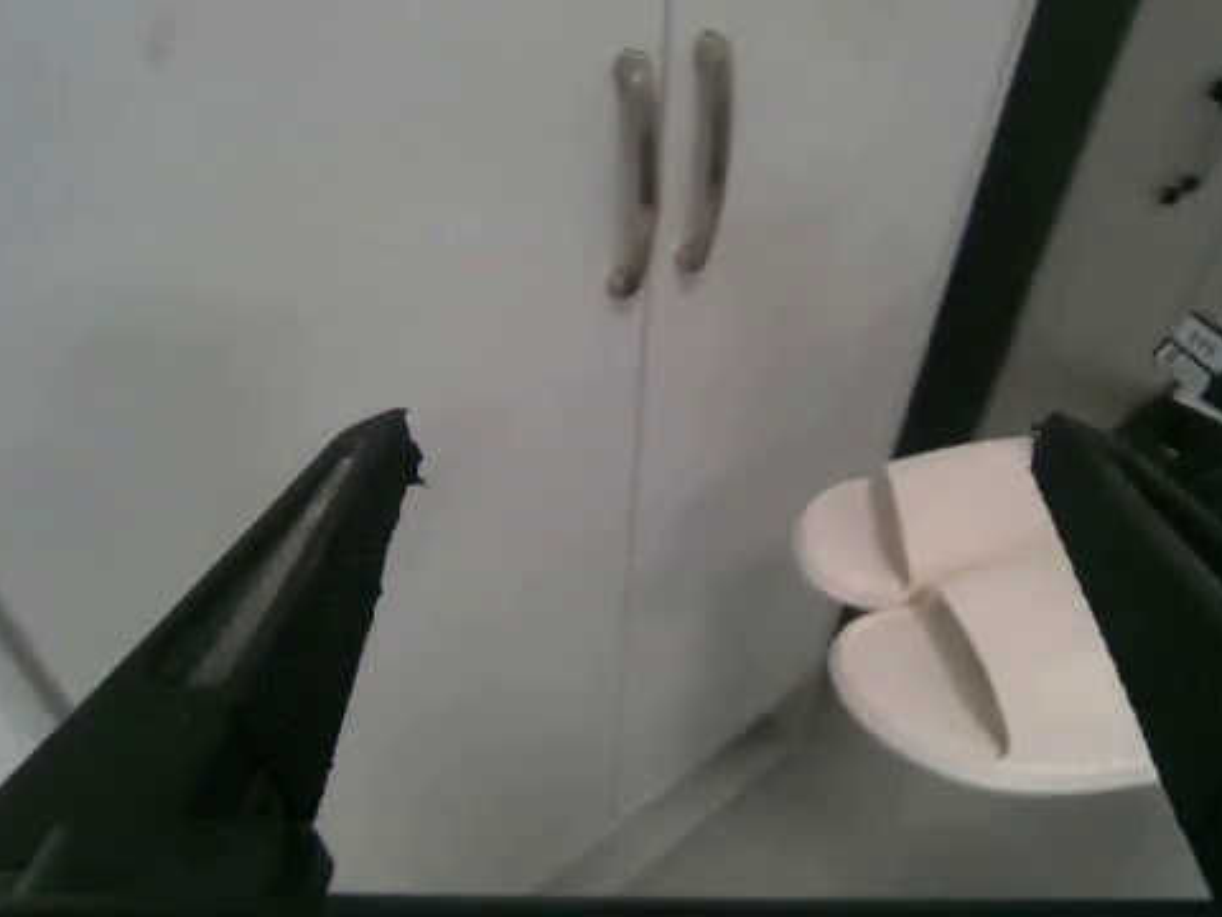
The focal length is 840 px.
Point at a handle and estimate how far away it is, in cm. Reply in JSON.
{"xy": [632, 67], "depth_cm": 23.6}
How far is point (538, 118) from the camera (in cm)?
22.4
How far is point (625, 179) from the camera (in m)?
0.256
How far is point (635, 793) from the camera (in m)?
0.521
